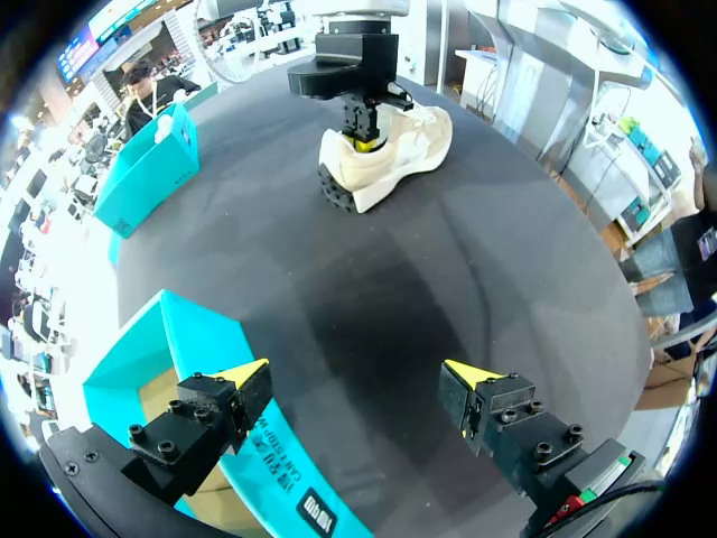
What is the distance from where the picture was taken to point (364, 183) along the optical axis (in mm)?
305

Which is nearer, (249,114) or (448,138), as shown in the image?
(448,138)

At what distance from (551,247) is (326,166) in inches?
14.84

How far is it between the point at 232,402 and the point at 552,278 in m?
0.409

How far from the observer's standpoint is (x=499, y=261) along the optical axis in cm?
29.5

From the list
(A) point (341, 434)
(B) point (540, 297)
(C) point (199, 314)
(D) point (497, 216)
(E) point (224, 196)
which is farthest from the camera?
(E) point (224, 196)

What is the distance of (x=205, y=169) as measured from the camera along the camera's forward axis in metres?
0.444

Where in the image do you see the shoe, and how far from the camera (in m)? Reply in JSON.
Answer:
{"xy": [392, 151], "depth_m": 0.290}

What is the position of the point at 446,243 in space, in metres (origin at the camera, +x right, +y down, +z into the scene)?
(0.125, -0.043, 0.313)

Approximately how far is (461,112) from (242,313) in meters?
0.624

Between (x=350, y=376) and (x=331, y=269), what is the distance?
0.139 m

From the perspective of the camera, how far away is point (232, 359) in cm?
22.6

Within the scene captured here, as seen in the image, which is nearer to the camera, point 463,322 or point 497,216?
point 463,322

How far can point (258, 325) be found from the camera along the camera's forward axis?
29.4cm

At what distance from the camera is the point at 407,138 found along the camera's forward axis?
292 mm

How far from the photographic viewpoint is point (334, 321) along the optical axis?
288 mm

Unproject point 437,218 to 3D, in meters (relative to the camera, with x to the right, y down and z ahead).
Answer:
(0.119, -0.083, 0.329)

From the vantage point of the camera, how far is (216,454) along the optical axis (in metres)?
0.048
